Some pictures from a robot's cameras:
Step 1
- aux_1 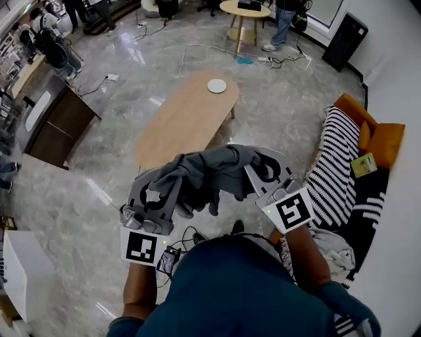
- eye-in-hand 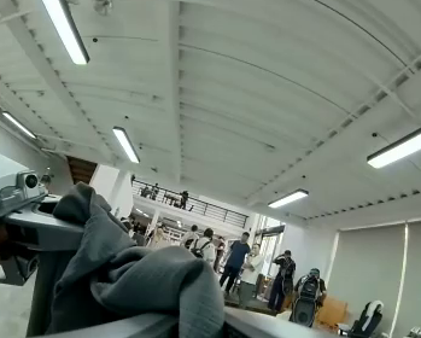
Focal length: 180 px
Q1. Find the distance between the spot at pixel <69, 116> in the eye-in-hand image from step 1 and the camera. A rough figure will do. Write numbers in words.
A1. Three hundred fifteen centimetres.

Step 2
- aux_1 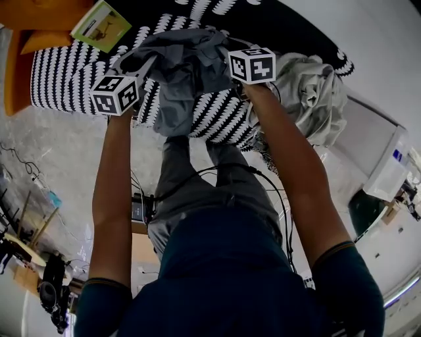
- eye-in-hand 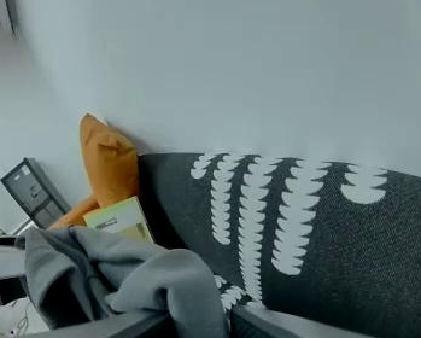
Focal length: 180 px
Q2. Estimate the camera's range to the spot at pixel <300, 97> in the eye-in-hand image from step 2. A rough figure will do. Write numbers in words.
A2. Twenty-three centimetres.

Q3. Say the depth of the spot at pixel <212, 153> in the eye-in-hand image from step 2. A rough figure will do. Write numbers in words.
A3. Thirty-seven centimetres.

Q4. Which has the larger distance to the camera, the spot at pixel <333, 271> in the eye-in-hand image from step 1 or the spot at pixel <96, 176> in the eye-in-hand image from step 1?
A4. The spot at pixel <96, 176> in the eye-in-hand image from step 1.

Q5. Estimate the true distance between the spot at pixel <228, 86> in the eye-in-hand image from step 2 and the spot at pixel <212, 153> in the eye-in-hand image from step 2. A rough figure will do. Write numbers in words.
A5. Thirteen centimetres.

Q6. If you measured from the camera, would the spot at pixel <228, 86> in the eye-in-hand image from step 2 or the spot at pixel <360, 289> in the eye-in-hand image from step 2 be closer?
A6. The spot at pixel <360, 289> in the eye-in-hand image from step 2.

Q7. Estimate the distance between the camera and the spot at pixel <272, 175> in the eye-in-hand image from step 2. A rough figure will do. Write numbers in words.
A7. Twenty-five centimetres.

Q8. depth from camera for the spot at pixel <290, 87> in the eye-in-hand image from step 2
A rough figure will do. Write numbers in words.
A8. Twenty-three centimetres.

